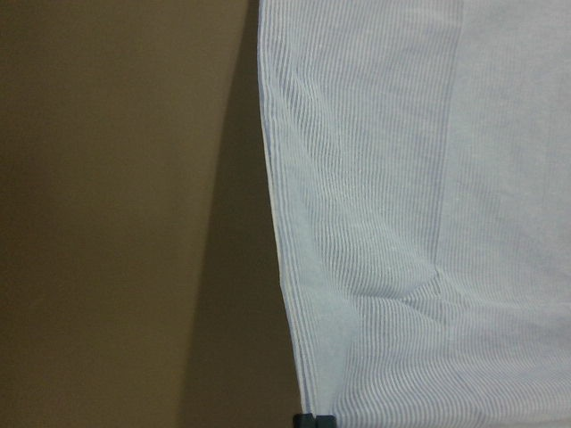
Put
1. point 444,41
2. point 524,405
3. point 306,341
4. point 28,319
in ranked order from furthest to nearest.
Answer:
point 444,41 → point 524,405 → point 28,319 → point 306,341

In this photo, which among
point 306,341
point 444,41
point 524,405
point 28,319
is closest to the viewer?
point 306,341

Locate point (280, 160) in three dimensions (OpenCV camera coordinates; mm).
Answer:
(-3, -30, 224)

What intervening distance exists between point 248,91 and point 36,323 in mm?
170

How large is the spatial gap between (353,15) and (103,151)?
0.552ft

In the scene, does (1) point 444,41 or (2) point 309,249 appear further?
(1) point 444,41

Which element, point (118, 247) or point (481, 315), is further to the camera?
point (481, 315)

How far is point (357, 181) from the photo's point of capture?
25.1 cm

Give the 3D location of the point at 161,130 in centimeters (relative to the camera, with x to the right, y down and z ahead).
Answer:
(-6.9, -4.8, 23.1)

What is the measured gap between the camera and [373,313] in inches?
9.63

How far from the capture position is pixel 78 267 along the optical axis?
22.1 cm

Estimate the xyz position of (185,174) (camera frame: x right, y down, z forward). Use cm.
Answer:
(-5.7, -2.4, 23.3)

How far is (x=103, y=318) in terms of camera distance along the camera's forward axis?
0.223 meters

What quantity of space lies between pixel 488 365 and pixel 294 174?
170 mm

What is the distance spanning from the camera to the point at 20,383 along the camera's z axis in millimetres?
214

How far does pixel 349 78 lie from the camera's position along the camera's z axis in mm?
252

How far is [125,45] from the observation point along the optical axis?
22.7 centimetres

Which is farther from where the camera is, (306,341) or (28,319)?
(28,319)

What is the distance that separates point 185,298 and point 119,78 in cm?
12.6

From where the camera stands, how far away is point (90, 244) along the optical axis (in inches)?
8.75

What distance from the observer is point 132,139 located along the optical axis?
22.8 centimetres

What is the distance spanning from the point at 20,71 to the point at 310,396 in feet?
0.711
